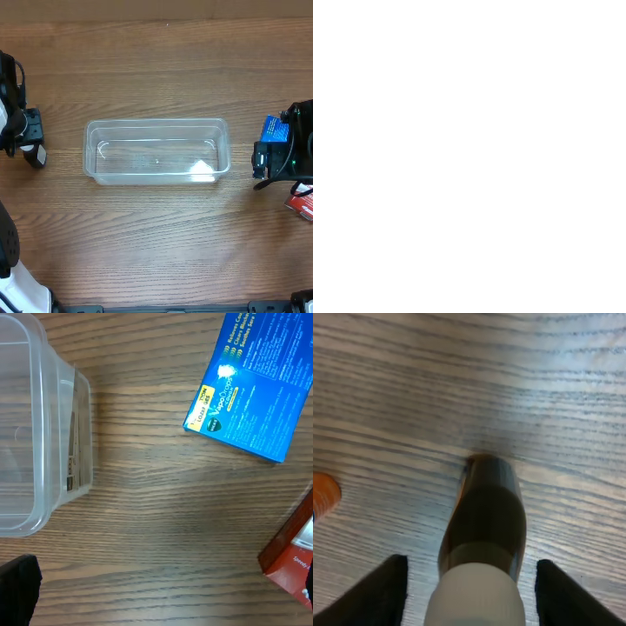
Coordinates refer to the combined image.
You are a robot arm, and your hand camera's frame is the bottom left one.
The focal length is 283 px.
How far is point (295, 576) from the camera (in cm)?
21.2
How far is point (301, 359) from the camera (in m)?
0.207
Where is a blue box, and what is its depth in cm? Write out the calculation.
Pixel: (259, 383)
Endpoints: (212, 355), (308, 392)
Span in pixels = √((308 - 212)² + (392 - 355)²) = 103 px
Actual span ≈ 7.6 cm
Distance from the camera = focal length × actual span / span in pixels = 283 × 7.6 / 103 = 20.9 cm
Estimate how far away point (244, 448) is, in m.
0.217
